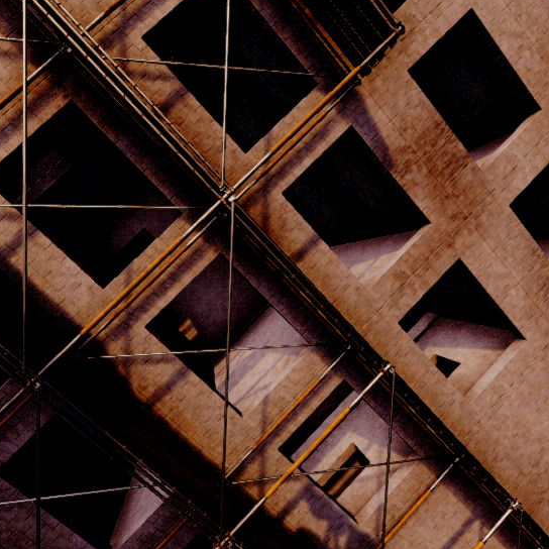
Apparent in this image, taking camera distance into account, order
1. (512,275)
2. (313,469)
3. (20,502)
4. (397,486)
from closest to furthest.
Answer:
(20,502) → (397,486) → (512,275) → (313,469)

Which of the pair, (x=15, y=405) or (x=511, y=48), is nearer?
(x=15, y=405)

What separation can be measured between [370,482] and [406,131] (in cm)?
902

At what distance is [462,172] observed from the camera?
7.97 meters

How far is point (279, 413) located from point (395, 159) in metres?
6.27

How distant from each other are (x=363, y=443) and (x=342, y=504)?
6.15ft

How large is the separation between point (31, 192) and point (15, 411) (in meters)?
5.67

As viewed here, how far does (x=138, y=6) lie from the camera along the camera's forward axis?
21.0ft

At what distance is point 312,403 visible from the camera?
7.22 meters

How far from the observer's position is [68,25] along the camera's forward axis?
458cm

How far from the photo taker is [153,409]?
6486mm

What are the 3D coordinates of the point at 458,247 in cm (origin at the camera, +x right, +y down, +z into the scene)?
(436, -61, 797)

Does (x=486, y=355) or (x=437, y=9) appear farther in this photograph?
(x=486, y=355)

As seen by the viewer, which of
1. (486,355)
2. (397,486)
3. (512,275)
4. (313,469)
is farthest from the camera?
(313,469)

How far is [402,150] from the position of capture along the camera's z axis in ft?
25.0

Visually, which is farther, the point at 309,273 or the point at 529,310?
the point at 529,310

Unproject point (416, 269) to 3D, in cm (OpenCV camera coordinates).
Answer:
(329, -9, 774)

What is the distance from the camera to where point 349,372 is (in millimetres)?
7412

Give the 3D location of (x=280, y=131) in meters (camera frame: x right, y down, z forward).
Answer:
(0.09, -3.00, 7.02)

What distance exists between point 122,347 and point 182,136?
4.19 meters

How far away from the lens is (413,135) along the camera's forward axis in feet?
25.2

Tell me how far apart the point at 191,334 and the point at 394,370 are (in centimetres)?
1058

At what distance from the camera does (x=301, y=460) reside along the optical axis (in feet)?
17.5
